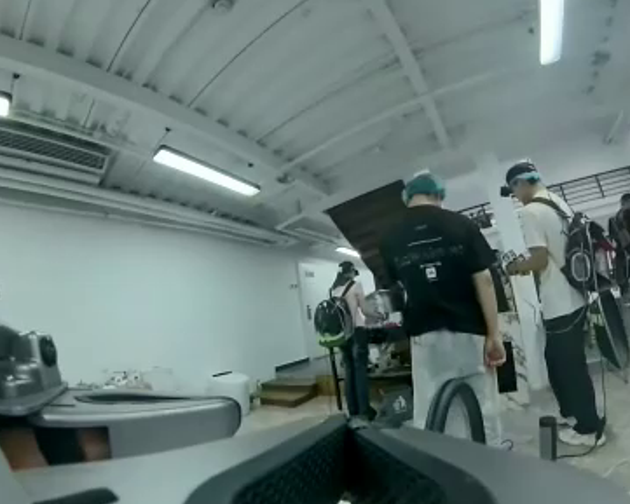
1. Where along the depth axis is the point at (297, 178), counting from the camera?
10.2 ft
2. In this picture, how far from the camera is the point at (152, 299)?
9.8 ft
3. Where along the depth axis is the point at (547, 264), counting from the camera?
3.6 ft
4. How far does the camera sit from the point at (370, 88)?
7.0 ft
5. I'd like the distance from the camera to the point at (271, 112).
7.6 ft
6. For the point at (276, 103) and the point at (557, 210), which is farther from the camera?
The point at (276, 103)
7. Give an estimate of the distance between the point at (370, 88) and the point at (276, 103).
2.7 ft
